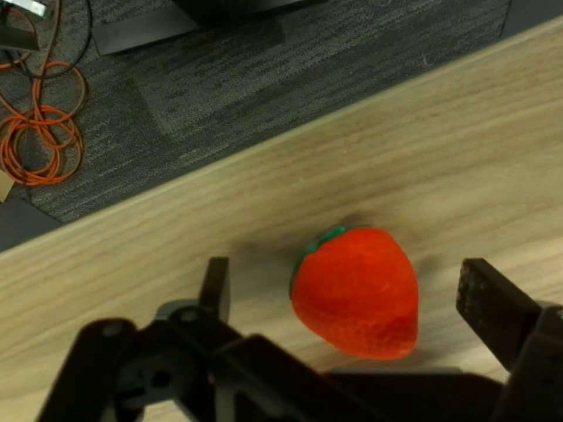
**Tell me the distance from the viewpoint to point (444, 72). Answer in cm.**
16.3 cm

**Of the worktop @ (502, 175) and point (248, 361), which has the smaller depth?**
Point (248, 361)

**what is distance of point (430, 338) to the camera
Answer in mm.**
195 mm

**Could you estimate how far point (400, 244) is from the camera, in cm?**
18.1 cm

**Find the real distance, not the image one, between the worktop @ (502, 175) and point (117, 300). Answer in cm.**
16.7 cm

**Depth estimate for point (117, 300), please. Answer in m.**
0.183 m

